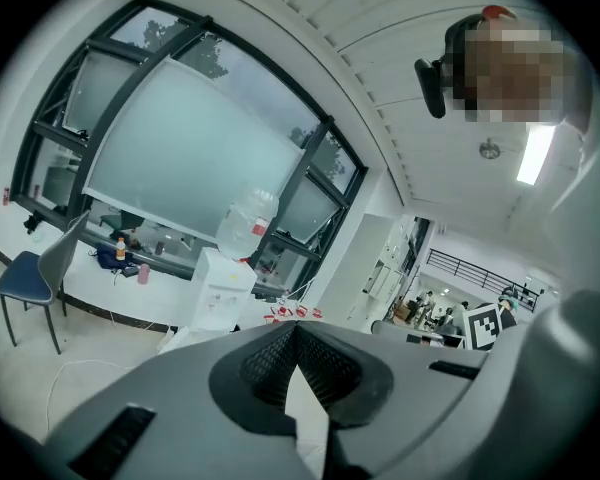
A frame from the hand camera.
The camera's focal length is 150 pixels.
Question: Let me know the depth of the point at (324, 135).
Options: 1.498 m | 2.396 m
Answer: 1.498 m

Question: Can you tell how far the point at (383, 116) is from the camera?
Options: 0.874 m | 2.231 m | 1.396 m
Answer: 1.396 m

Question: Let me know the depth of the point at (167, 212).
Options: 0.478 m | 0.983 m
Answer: 0.983 m

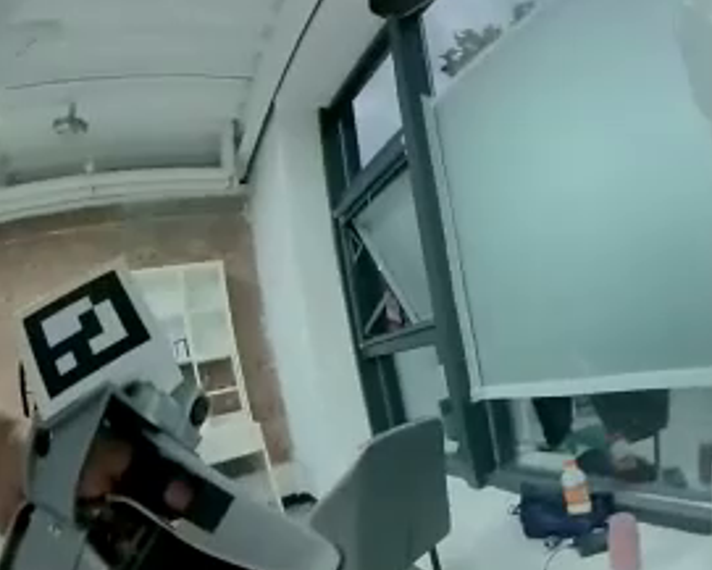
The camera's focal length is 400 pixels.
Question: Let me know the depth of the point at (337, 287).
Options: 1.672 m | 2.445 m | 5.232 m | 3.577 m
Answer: 2.445 m

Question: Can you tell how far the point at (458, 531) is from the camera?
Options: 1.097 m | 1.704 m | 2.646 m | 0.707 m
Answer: 1.097 m

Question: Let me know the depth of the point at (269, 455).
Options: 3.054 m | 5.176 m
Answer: 3.054 m

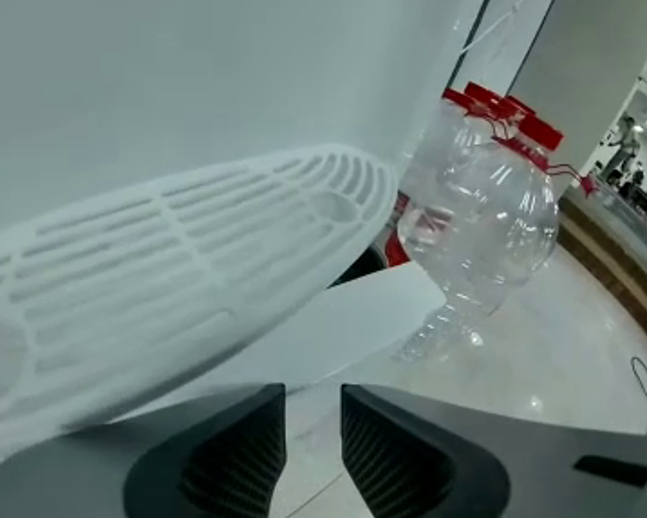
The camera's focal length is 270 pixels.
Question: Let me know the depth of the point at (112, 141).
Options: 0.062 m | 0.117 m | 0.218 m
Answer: 0.062 m

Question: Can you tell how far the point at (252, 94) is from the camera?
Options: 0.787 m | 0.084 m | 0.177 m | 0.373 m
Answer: 0.084 m

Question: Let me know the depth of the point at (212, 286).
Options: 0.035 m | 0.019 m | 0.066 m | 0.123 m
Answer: 0.066 m

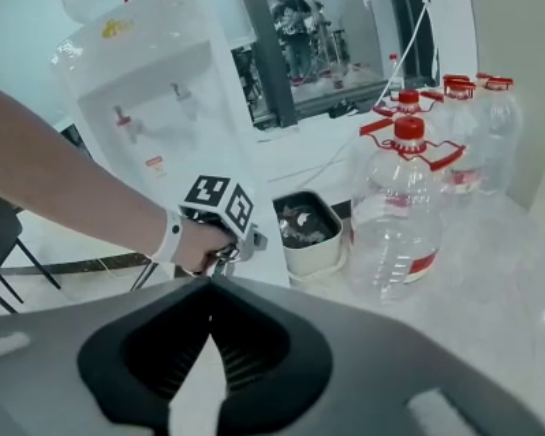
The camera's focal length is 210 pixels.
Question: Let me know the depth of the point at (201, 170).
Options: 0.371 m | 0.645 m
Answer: 0.371 m

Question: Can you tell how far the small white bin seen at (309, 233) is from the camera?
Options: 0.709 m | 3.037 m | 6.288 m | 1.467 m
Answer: 0.709 m

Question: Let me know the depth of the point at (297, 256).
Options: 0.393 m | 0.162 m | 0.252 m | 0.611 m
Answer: 0.611 m

